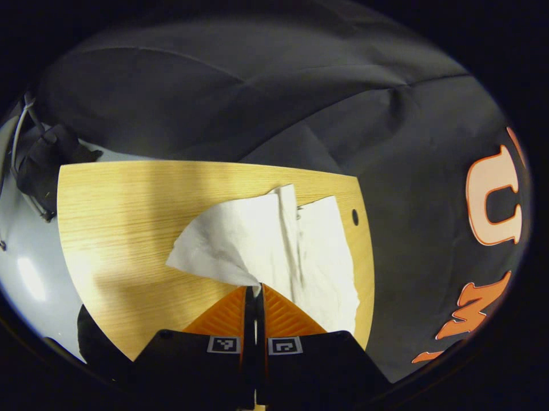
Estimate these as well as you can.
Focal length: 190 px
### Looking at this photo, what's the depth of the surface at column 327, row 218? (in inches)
It's 15.8 in away.

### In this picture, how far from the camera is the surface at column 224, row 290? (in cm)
18.9 cm from the camera.

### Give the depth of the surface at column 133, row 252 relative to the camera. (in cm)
Depth: 13.1 cm.

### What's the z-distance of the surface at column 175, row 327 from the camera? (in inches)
The camera is 5.2 in from the surface at column 175, row 327.

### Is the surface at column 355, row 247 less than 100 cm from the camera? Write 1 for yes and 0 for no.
1

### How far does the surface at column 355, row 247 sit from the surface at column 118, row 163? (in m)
About 0.587 m.

